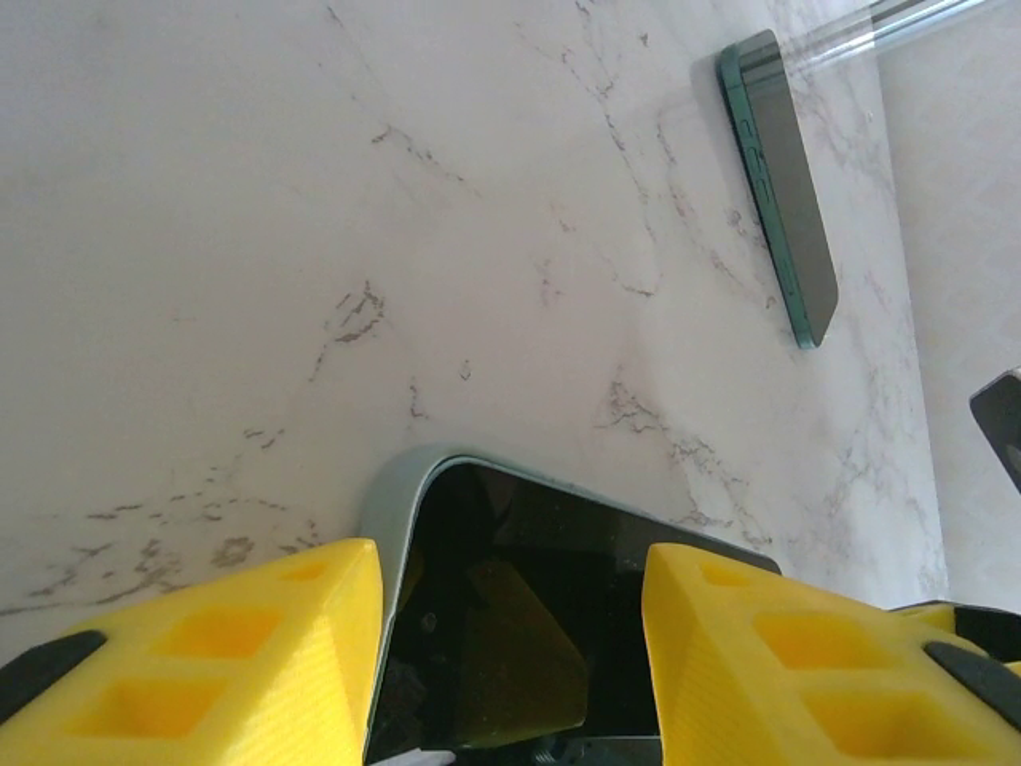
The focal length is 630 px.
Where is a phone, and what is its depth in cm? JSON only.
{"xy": [750, 67], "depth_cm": 27.1}
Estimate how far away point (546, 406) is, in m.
0.149
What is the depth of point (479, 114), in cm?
14.4
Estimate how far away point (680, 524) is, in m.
0.193
